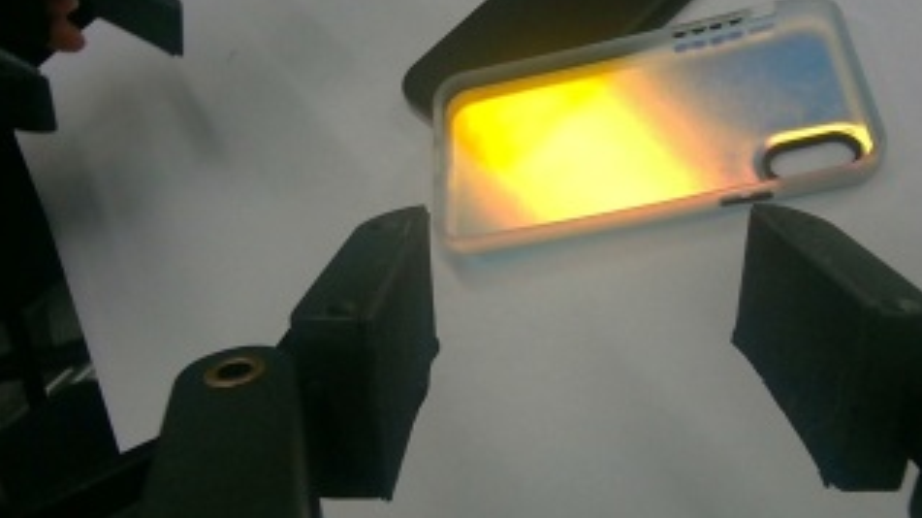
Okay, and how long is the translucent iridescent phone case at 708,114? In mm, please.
156 millimeters.

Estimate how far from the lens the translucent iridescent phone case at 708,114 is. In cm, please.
22.4 centimeters.

